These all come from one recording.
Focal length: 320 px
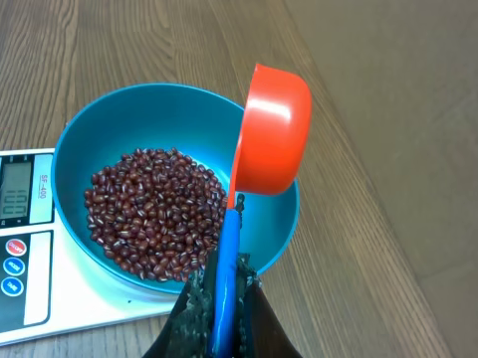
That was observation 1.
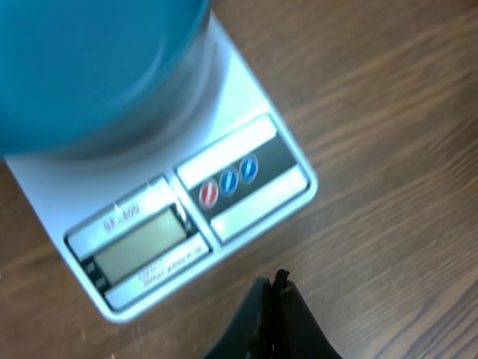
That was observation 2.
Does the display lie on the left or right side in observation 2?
left
